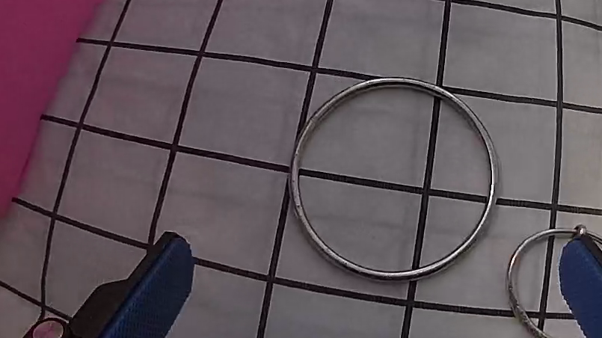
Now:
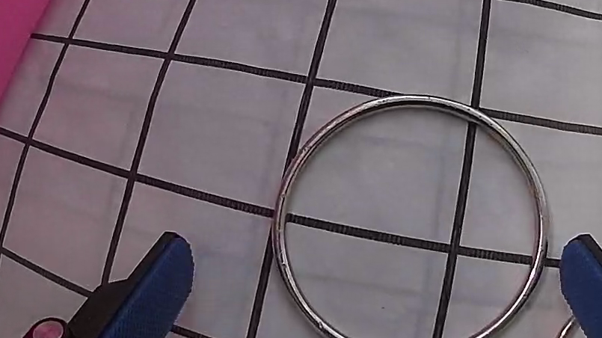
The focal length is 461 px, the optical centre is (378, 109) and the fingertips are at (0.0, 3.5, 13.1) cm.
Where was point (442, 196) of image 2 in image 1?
[416, 152]
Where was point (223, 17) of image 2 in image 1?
[242, 23]
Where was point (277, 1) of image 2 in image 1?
[284, 10]
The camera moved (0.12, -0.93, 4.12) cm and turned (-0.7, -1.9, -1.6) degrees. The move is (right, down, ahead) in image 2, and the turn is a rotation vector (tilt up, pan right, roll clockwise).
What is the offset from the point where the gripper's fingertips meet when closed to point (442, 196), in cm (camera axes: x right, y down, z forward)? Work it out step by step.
Match in image 1: (416, 152)
Lens distortion: small
With the camera's turn undone = (416, 152) rotated by (0.7, 1.9, 1.6) degrees = (430, 148)
Shift in y = 148 - 196 = -48 px
Pixels from centre = 148 - 109 = 39 px
Depth = (focal length * move down - pixels from centre * move ahead) / shift = (461 * (-0.93) - 39 * 4.12) / (-48) = (-428.73 - 160.68) / (-48) = -589.41 / (-48) = 12.3 cm
Right of the camera = (x - centre x) * depth / focal length = (442 - 378) * 12.3 / 461 = 1.7 cm
Down from the camera = (y - centre y) * depth / focal length = (196 - 109) * 12.3 / 461 = 2.3 cm
From the fingertips = (right, down, depth) - fingertips = (1.7, 2.3, 12.3) - (0.0, 3.5, 13.1) = (1.7, -1.2, -0.8) cm
Between the fingers? maybe
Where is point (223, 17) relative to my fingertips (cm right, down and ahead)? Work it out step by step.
Match in image 1: (242, 23)
Lens distortion: small
With the camera's turn undone = (242, 23) rotated by (0.7, 1.9, 1.6) degrees = (261, 14)
Shift in x = 261 - 223 = 38 px
Pixels from centre = 261 - 378 = -117 px
Depth = (focal length * move right - pixels from centre * move ahead) / shift = (461 * 0.12 - (-117) * 4.12) / 38 = (55.32 - (-482.04)) / 38 = 537.36 / 38 = 14.1 cm
Right of the camera: about -5.0 cm
Down from the camera: about -3.0 cm
From the fingertips = (right, down, depth) - fingertips = (-5.0, -3.0, 14.1) - (0.0, 3.5, 13.1) = (-5.0, -6.5, 1.0) cm
Between the fingers? no
